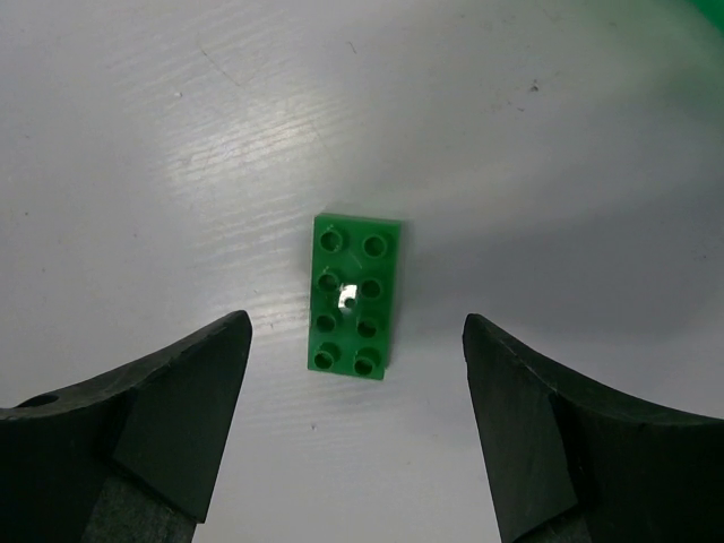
How far forward, along the gripper's axis, is the brick from the tips of the jaws, in mm? Tell me briefly. That'd be 18 millimetres.
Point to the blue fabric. I can't find the blue fabric in this picture.
